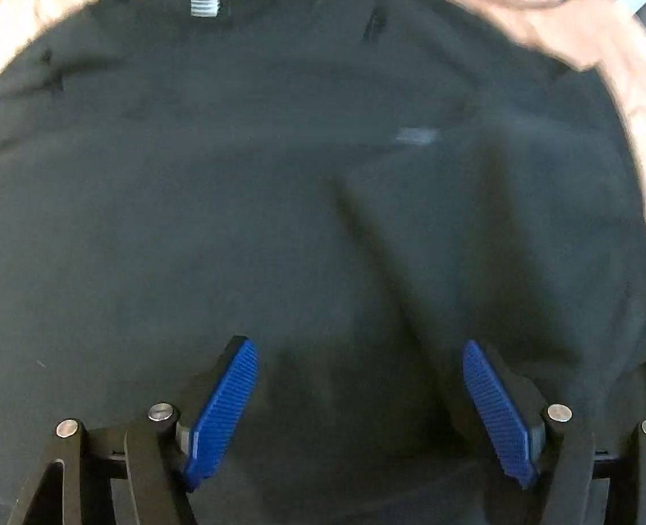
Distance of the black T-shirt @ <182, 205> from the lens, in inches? approx. 5.6 inches
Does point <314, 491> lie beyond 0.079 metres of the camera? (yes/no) yes
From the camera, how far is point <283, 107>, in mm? approx. 165 millimetres
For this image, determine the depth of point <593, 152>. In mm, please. approx. 166 millimetres
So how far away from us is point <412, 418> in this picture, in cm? approx. 13.5 centimetres
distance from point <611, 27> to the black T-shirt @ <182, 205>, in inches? approx. 16.3 inches
